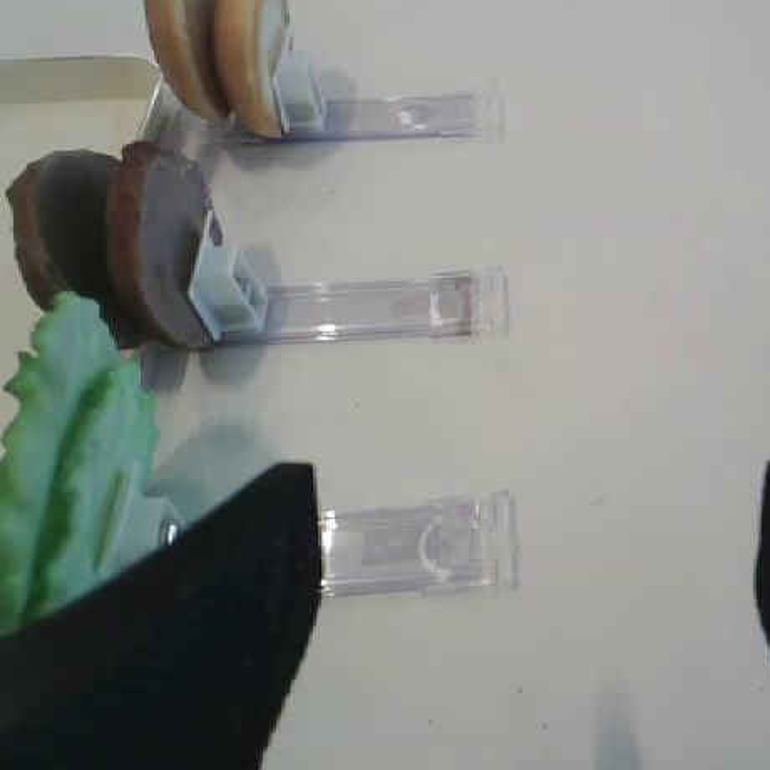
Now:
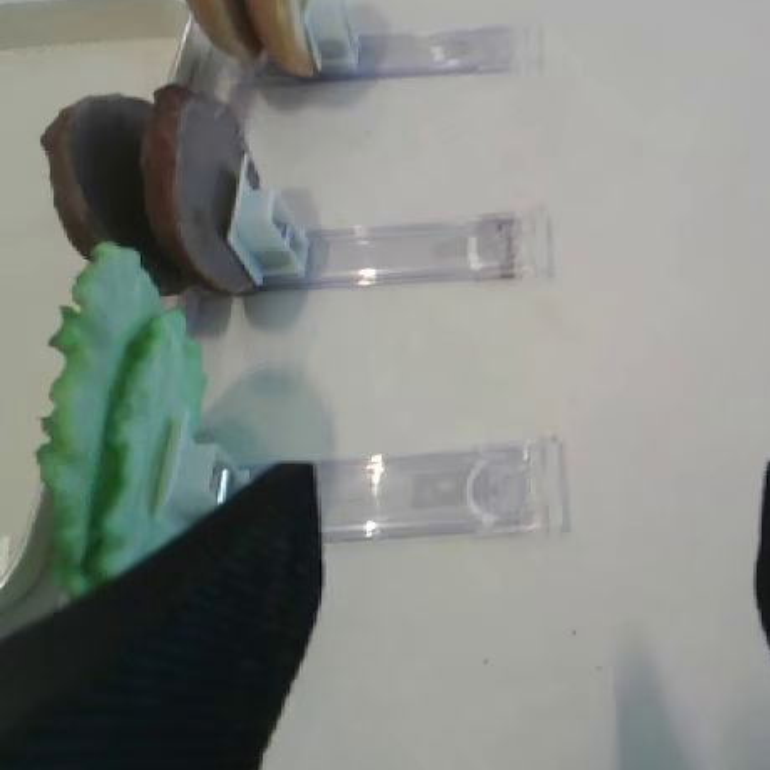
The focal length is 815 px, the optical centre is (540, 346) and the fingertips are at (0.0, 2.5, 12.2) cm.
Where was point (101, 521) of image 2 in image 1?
[44, 570]
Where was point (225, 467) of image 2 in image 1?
[172, 522]
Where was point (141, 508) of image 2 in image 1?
[85, 559]
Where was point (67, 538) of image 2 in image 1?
[9, 586]
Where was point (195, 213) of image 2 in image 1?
[156, 267]
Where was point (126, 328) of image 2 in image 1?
[81, 376]
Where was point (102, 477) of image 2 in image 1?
[48, 526]
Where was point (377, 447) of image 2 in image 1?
[329, 503]
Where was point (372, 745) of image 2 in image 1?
out of view
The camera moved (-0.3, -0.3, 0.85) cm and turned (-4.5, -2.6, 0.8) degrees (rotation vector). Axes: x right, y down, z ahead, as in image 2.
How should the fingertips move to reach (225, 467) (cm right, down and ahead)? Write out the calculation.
In image 1: (172, 522)
Lens distortion: small
Corrected for the turn = (172, 522) rotated by (4.5, 2.6, -0.8) degrees = (222, 458)
Shift in y = 458 − 467 = -9 px, too small to triangulate
Estimated depth ≈ 31.8 cm
Right of the camera = (x − centre x) × depth / focal length = (225 − 540) × 31.8 / 815 = -12.3 cm
Down from the camera = (y − centre y) × depth / focal length = (467 − 346) × 31.8 / 815 = 4.7 cm
From the fingertips = (right, down, depth) − fingertips = (-12.3, 4.7, 31.8) − (0.0, 2.5, 12.2) = (-12.3, 2.2, 19.6) cm
If I closed now, would that point be between the fingertips? no
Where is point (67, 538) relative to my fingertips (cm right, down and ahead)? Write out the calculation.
In image 1: (9, 586)
Lens distortion: small, but there's too little parallax to triangulate reliably
Estimated depth ≈ 22.5 cm
Right of the camera ≈ -12.9 cm
Down from the camera ≈ 5.2 cm
From the fingertips = (right, down, depth) − fingertips = (-12.9, 5.2, 22.5) − (0.0, 2.5, 12.2) = (-12.9, 2.7, 10.3) cm
If I closed now, would that point be between the fingertips? no
